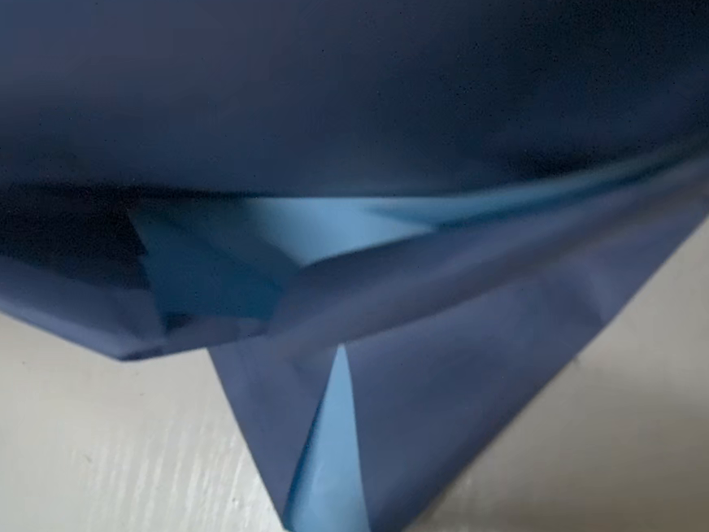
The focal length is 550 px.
Query: Compared with point [76, 505], is point [450, 415] farther from the camera?
Result: No
Query: What is the Euclidean distance between point [252, 378] and point [275, 359] in centimetres?
Result: 0.8 cm
Query: Can you tell if point [593, 525] is more than 4 cm away from the camera?
Result: Yes
Query: Give the depth of point [252, 378] relative to the camera. I need it in centimetres.
Result: 11.9 cm
Query: Between point [76, 505] and point [450, 415], how far is it in centimetres?
Result: 10.5 cm
Query: What is the depth value of point [606, 291] in centimetres?
Result: 9.0 cm
Query: What's the depth to point [275, 359] in centimetres?
Result: 11.7 cm
